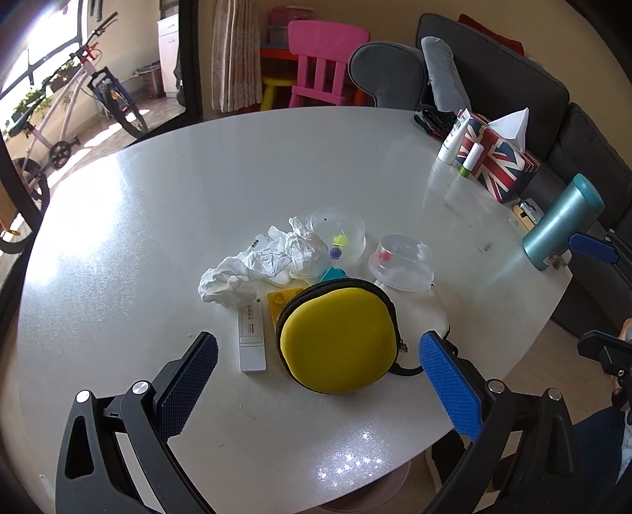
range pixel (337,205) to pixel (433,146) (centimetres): 29.6
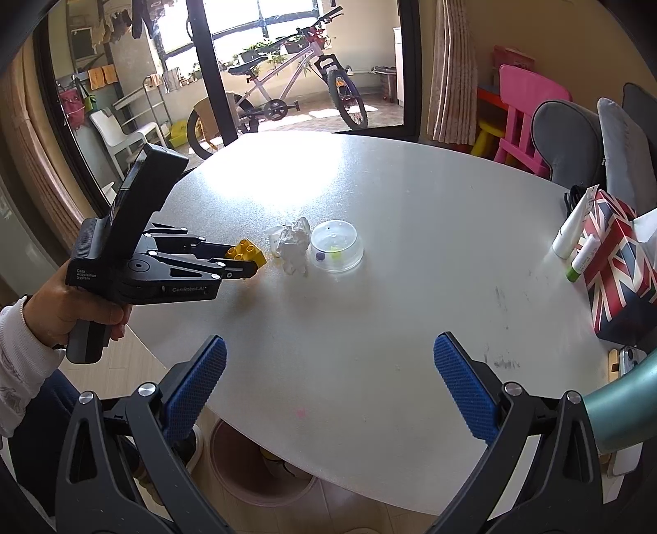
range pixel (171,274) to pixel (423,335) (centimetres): 21.2
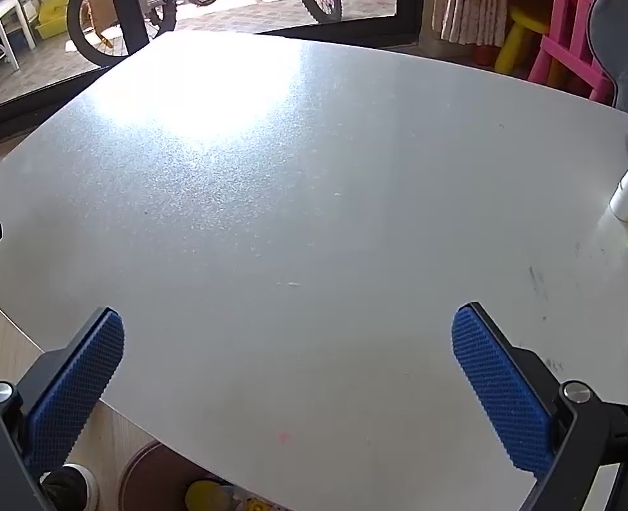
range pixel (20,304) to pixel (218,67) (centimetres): 40.4
